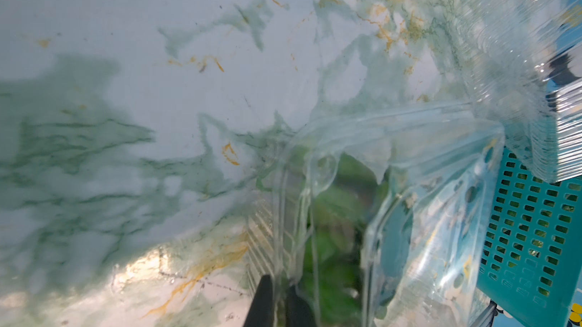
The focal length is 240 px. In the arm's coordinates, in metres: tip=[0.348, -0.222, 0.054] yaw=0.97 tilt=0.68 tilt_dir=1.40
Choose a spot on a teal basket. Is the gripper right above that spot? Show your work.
Teal basket: pixel (541, 226)
Spot straight below the gripper: (227, 239)
Gap right in the picture ≈ 0.325 m
Gap up in the picture ≈ -0.061 m, ignoring height (the point only appears above the landing spot because of the viewpoint)
Picture right, in the arm's axes = (cos(yaw), sin(yaw)) = (cos(0.97), sin(0.97)) = (0.565, 0.825)
Picture up, in the arm's axes = (-sin(yaw), cos(yaw)) = (-0.825, 0.565)
Move = gap right × picture right + gap up × picture up = 0.325 × (0.565, 0.825) + (-0.061) × (-0.825, 0.565) = (0.234, 0.234) m
Target = tip + move = (0.348, -0.222) + (0.234, 0.234) = (0.582, 0.012) m
Length of the move = √(0.234² + 0.234²) = 0.331 m
Lined up (within 0.02 m)? 0.331 ≥ 0.02, so no
